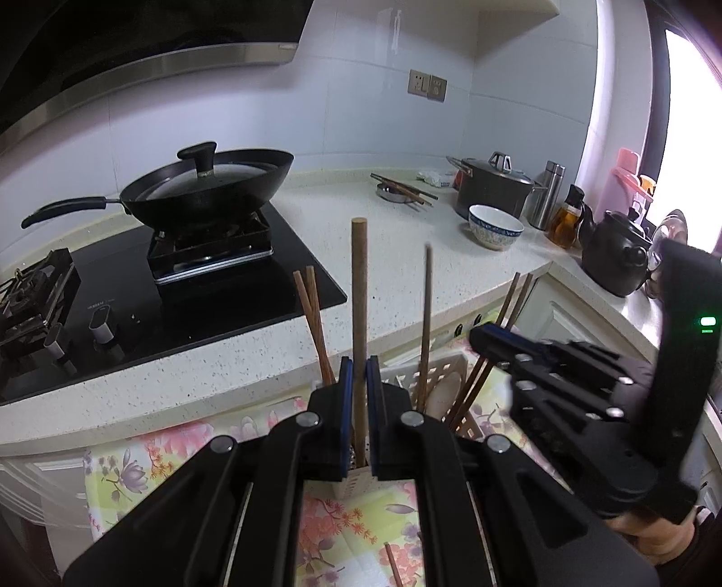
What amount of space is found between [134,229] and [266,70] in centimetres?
52.4

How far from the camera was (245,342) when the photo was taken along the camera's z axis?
306 mm

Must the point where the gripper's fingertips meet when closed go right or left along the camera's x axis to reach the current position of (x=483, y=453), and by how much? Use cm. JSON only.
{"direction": "right", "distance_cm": 3.5}

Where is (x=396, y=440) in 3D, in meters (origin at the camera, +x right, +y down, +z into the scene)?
(0.011, 0.043, 0.075)

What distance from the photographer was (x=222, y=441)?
6.6cm

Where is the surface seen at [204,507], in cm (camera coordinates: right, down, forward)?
(-3.6, 4.9, 4.3)

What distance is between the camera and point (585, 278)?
538mm

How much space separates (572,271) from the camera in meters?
0.560

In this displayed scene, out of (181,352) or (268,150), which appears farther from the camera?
(268,150)

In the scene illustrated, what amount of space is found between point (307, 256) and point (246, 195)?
147 millimetres

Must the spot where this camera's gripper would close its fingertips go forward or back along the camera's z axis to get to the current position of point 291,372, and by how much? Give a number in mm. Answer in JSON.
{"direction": "forward", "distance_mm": 158}

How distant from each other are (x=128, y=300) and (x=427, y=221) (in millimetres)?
641

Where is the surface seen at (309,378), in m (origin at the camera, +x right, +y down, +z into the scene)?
(-0.058, 0.095, 0.313)

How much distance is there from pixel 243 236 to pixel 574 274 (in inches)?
28.86

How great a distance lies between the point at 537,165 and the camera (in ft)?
2.389

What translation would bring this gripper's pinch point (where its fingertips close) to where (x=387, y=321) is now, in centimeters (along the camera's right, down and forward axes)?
(3.7, -0.4, 23.0)

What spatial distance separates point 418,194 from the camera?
0.716 m

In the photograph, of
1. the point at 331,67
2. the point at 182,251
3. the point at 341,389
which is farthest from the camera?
the point at 331,67

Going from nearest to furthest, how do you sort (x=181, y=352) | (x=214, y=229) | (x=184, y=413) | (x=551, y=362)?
1. (x=551, y=362)
2. (x=184, y=413)
3. (x=181, y=352)
4. (x=214, y=229)

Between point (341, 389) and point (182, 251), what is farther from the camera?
point (182, 251)

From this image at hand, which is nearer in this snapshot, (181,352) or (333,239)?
(181,352)

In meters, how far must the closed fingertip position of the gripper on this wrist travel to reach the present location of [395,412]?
0.045

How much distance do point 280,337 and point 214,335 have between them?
8.4cm

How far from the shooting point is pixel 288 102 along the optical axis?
1.969ft

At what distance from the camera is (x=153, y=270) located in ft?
1.126

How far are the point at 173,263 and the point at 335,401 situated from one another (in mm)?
394

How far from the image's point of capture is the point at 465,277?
18.30 inches
